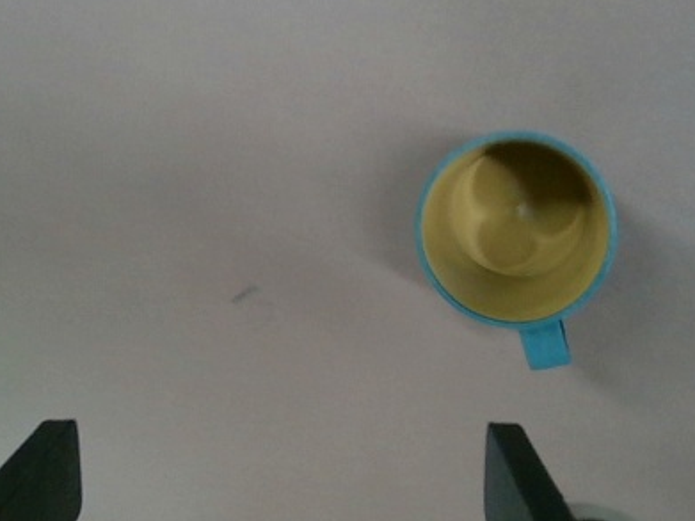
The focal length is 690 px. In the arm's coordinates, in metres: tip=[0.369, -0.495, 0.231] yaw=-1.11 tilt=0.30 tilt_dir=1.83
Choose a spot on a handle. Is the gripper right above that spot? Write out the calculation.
Handle: at (546, 349)
Spot straight below the gripper: (429, 295)
Offset right in the picture ≈ 0.063 m
Offset up in the picture ≈ -0.007 m
Picture right, in the arm's axes = (cos(yaw), sin(yaw)) = (cos(-1.11), sin(-1.11)) = (0.445, -0.896)
Picture up, in the arm's axes = (-sin(yaw), cos(yaw)) = (0.896, 0.445)
Move = offset right · picture right + offset up · picture up = 0.063 · (0.445, -0.896) + (-0.007) · (0.896, 0.445) = (0.022, -0.060) m
New position = tip + move = (0.369, -0.495) + (0.022, -0.060) = (0.391, -0.555) m
Distance to move = √(0.022² + (-0.060)²) = 0.064 m
Lined up (within 0.02 m)? 0.064 ≥ 0.02, so no
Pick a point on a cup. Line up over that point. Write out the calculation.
Cup: at (516, 224)
Spot straight below the gripper: (429, 295)
Offset right in the picture ≈ 0.049 m
Offset up in the picture ≈ 0.042 m
Picture right, in the arm's axes = (cos(yaw), sin(yaw)) = (cos(-1.11), sin(-1.11)) = (0.445, -0.896)
Picture up, in the arm's axes = (-sin(yaw), cos(yaw)) = (0.896, 0.445)
Move = offset right · picture right + offset up · picture up = 0.049 · (0.445, -0.896) + 0.042 · (0.896, 0.445) = (0.059, -0.025) m
New position = tip + move = (0.369, -0.495) + (0.059, -0.025) = (0.428, -0.520) m
Distance to move = √(0.059² + (-0.025)²) = 0.064 m
Lined up to begin with (within 0.02 m)? 0.064 ≥ 0.02, so no
